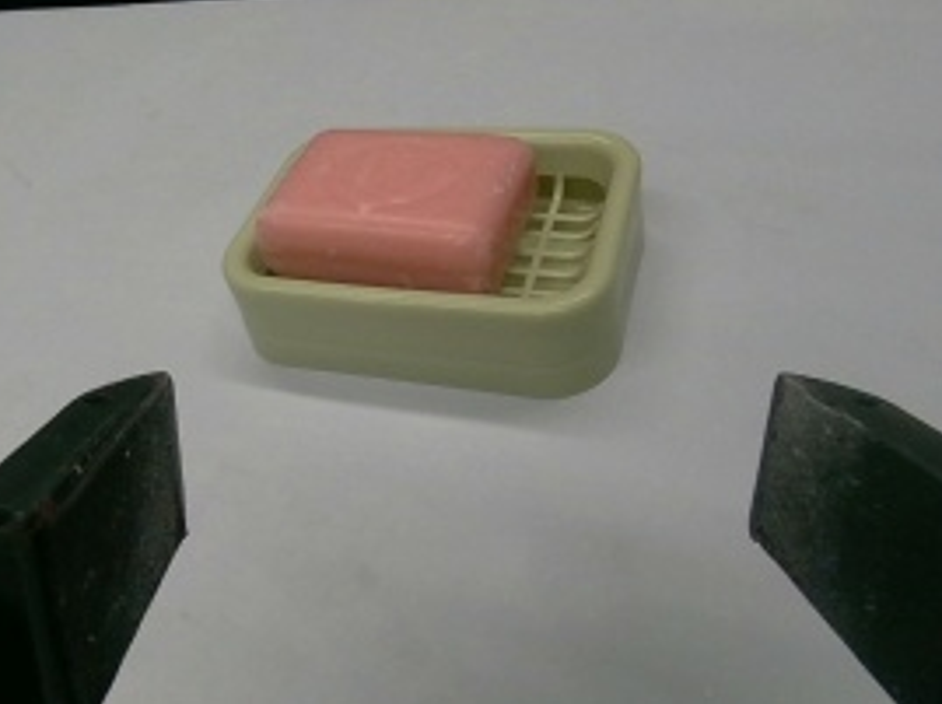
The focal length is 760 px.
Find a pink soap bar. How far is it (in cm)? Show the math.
Pixel: (397, 204)
Endpoints: (269, 200), (527, 216)
Size in the image = √((527 - 269)² + (216 - 200)²) = 258 px
Physical size ≈ 7.8 cm
Depth = focal length × physical size / size in the image = 760 × 7.8 / 258 = 23.0 cm
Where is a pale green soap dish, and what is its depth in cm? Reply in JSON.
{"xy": [527, 341], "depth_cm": 20.5}
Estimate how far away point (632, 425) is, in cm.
20.8
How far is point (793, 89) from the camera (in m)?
0.29
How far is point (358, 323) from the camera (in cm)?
22.2
